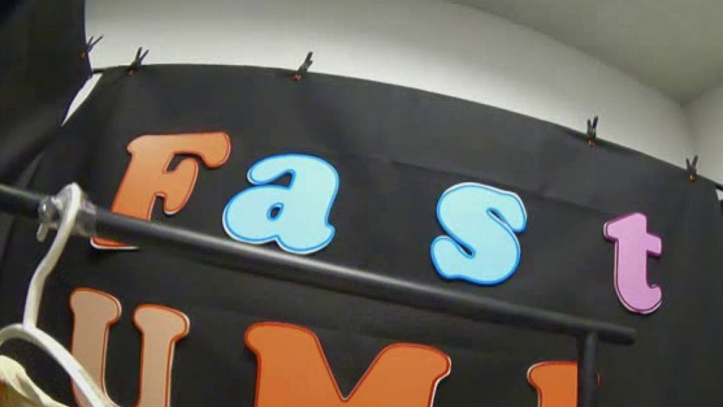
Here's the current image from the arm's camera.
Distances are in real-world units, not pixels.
Input: Let me check the distance from the spot at pixel [453, 64] to the spot at pixel [540, 96]. Round it.
Output: It's about 49 cm.
Input: What's the distance to the spot at pixel [228, 30] from the camera position? Round it.
Output: Approximately 162 cm.
Input: Tell me the distance between the camera and the spot at pixel [562, 87]. Round it.
Output: The camera is 205 cm from the spot at pixel [562, 87].
Input: Can you tell how far the spot at pixel [453, 64] is from the camera? Round it.
Output: The spot at pixel [453, 64] sits about 196 cm away.
Input: Depth reading at the spot at pixel [679, 333]? Round it.
Output: The camera is 75 cm from the spot at pixel [679, 333].
Input: How big is the depth gap between the spot at pixel [540, 96] and the spot at pixel [174, 160]? Round it.
Output: My estimate is 105 cm.
Input: Estimate the distance between the camera and the spot at pixel [401, 311]. Round it.
Output: The camera is 75 cm from the spot at pixel [401, 311].
Input: need distance the spot at pixel [679, 333] to the spot at pixel [562, 87]
Round it.
Output: I'd say 173 cm.
